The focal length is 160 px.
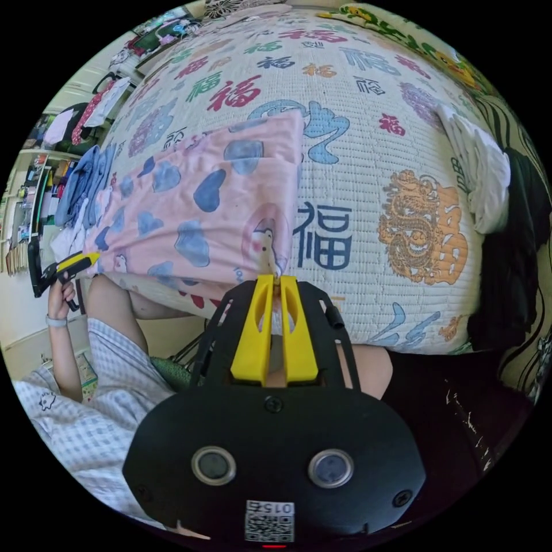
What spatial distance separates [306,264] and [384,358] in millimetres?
177

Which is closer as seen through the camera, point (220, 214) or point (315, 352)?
point (315, 352)

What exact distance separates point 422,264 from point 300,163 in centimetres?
20.0

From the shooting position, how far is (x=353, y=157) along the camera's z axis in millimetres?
156

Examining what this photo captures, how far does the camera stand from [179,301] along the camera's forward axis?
0.25 meters

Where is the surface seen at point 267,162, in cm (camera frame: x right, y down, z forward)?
(-1.2, -14.2, 16.7)

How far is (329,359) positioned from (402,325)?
0.18 metres

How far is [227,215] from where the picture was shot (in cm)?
18.8

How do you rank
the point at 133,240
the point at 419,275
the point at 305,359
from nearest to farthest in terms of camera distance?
the point at 305,359, the point at 419,275, the point at 133,240

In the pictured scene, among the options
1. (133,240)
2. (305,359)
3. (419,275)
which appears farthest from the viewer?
(133,240)

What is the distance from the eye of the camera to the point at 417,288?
16.3 centimetres

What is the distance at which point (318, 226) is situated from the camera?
7.01 inches

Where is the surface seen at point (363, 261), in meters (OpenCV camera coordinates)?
(0.101, -0.022, 0.173)

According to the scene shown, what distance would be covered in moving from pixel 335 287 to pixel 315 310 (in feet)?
0.34

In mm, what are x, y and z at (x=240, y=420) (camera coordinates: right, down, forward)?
(-12, 44, 39)

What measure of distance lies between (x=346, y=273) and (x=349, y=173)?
124mm

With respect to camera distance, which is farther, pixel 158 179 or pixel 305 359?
pixel 158 179

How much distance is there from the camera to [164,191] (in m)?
0.20

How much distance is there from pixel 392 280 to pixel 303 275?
11.2 centimetres

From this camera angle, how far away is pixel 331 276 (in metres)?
0.18

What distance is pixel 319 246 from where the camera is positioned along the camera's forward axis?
18.1cm

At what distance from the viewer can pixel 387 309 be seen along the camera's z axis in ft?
0.57

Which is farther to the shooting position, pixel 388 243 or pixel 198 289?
pixel 198 289
